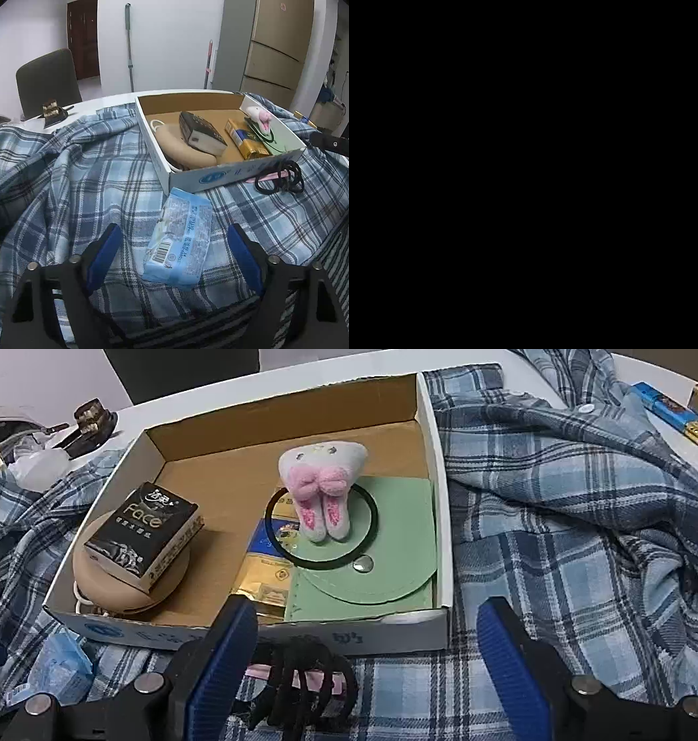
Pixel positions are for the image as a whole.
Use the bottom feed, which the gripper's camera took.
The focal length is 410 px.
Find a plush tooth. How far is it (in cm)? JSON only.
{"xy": [325, 485], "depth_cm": 19.4}
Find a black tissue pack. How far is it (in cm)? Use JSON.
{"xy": [145, 534], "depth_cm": 21.6}
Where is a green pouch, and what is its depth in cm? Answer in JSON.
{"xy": [385, 558], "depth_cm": 20.1}
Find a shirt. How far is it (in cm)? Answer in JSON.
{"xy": [598, 531], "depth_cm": 19.0}
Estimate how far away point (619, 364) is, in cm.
32.1
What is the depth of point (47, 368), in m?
1.45
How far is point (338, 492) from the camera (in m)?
0.20
